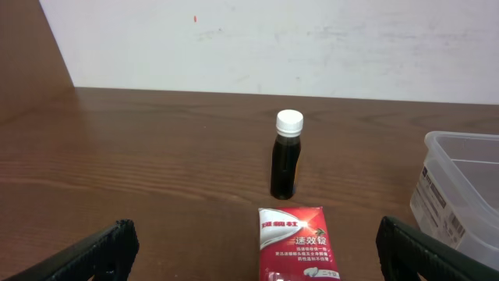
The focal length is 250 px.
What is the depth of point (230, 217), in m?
0.308
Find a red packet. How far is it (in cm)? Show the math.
Location: (297, 256)
Edge pixels: (261, 244), (329, 243)
Size in pixels = √((329 - 261)² + (244 - 243)²) = 68 px
Real size ≈ 6.4 cm
Distance from the camera = focal length × real size / size in pixels = 250 × 6.4 / 68 = 23.5 cm
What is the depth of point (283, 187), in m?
0.319
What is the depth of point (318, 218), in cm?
25.8
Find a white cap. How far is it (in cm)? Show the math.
Location: (290, 117)
Edge pixels: (276, 123), (302, 123)
Size in pixels = 302 - 276 = 26 px
Real size ≈ 2.9 cm
Distance from the camera = focal length × real size / size in pixels = 250 × 2.9 / 26 = 27.9 cm
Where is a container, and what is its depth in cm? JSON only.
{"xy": [454, 200], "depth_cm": 22.9}
